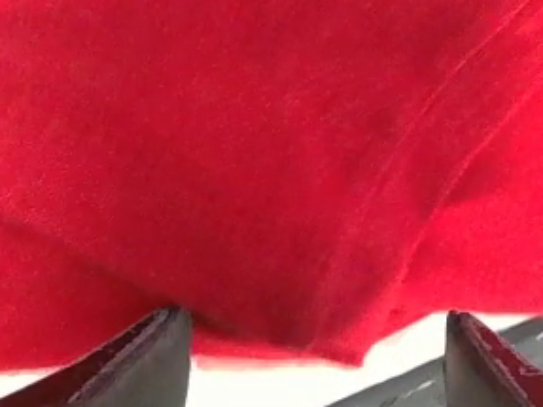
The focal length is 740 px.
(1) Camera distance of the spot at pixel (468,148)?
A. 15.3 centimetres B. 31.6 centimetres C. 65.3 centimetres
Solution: A
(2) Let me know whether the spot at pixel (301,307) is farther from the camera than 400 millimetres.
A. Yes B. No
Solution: B
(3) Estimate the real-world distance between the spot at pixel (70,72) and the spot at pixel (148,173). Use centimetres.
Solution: 2.3 centimetres
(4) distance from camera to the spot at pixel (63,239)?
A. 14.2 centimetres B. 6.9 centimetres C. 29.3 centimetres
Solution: A
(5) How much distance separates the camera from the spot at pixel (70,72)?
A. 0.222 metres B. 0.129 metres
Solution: B
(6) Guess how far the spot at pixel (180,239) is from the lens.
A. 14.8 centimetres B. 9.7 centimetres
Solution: A
